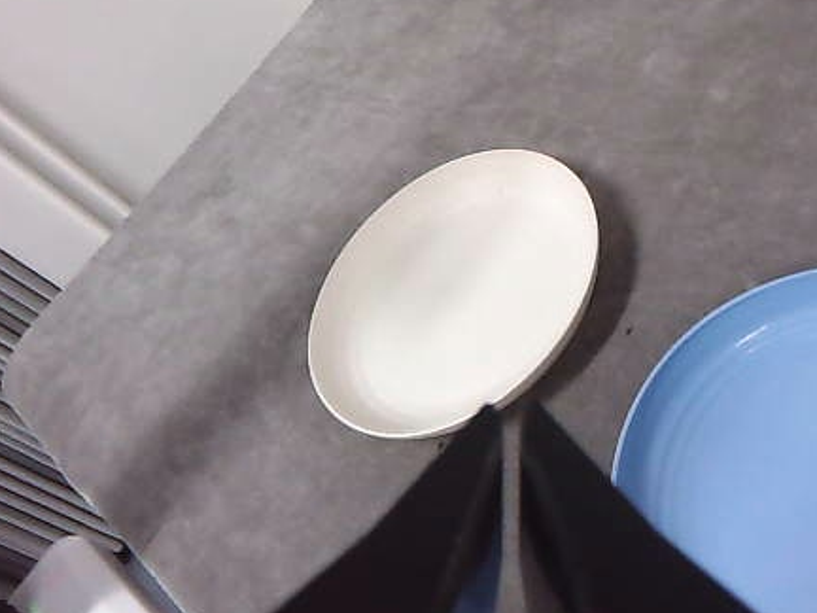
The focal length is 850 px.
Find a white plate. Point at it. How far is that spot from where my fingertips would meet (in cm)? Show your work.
Where the fingertips would meet: at (513, 431), depth ~ 12.3 cm
White plate: at (451, 299), depth ~ 52.3 cm
Forward = object depth - fingertip depth = 52.3 - 12.3 = 40.0 cm
Right of the fingertips ~ -3.5 cm
Down from the fingertips ~ 1.6 cm
Straight-line distance = sqrt(forward**2 + right**2 + down**2) = sqrt(40.0**2 + (-3.5)**2 + 1.6**2) = 40.2 cm
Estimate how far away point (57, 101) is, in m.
1.265
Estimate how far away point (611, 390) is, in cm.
43.5
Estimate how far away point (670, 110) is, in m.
0.531
